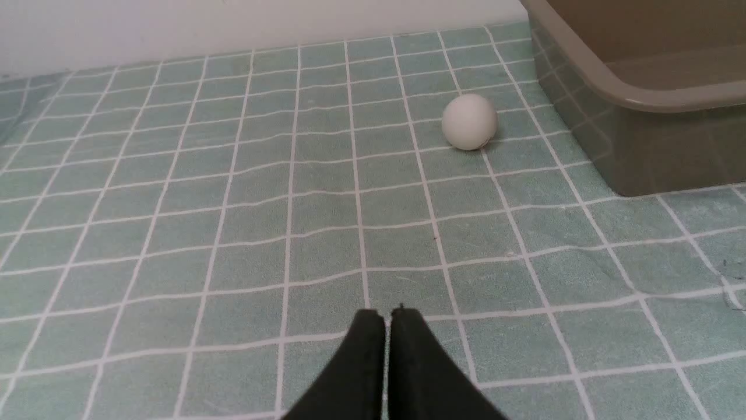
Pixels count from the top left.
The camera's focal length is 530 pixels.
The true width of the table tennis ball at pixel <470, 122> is forty millimetres.
